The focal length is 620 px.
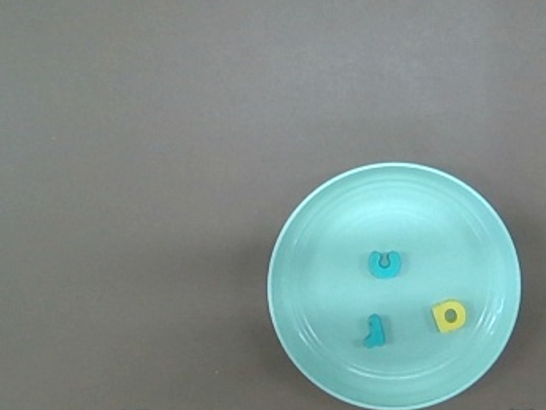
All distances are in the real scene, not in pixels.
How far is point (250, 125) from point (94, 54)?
13.7 centimetres

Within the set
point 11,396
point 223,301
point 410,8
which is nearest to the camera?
point 410,8

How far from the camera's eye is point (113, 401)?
543 millimetres

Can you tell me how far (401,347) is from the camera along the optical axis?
0.494m

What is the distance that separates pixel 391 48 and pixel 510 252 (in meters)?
0.185

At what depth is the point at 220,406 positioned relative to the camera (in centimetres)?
52.9

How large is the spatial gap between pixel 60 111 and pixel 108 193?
0.076m

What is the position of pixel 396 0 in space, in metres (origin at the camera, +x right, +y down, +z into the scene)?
(0.097, -0.161, 0.472)

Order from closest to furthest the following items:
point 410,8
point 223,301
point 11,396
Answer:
point 410,8 → point 223,301 → point 11,396

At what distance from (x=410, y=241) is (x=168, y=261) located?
0.199 m

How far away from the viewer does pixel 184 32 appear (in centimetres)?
50.1

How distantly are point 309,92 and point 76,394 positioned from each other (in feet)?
1.048

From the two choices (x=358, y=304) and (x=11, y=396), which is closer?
(x=358, y=304)

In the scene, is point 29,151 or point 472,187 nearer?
point 472,187

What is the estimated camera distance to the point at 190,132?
509mm

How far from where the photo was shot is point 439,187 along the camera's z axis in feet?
1.532

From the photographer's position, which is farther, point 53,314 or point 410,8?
point 53,314

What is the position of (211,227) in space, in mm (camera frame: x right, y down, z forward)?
(-48, 18, 515)

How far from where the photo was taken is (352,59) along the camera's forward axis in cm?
48.3

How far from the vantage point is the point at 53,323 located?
21.40 inches

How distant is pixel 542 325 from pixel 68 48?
445 millimetres

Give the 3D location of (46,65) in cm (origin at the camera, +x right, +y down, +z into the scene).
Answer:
(-17.8, -11.2, 52.1)

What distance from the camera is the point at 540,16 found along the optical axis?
45.5 centimetres
